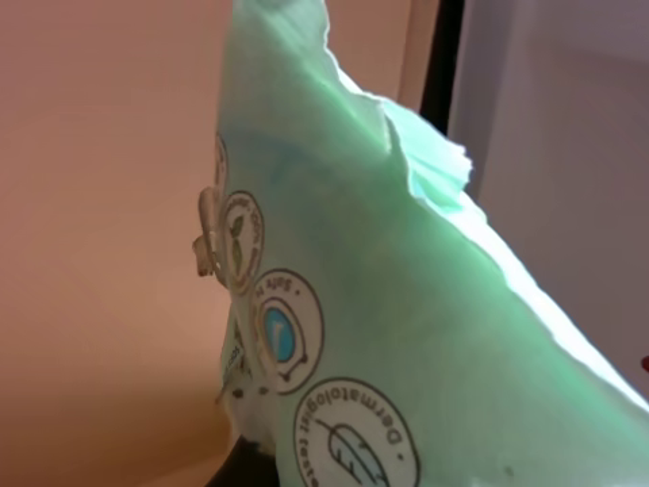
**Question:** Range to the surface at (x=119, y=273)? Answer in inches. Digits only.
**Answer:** 19.3

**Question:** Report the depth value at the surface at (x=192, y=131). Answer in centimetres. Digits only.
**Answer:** 42.6

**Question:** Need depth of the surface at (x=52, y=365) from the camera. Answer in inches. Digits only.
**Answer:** 20.8

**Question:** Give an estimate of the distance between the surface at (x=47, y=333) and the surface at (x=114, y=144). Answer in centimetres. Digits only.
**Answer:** 25.2

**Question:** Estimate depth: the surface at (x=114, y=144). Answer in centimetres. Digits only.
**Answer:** 40.5

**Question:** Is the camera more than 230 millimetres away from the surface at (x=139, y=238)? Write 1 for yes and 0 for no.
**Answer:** 1

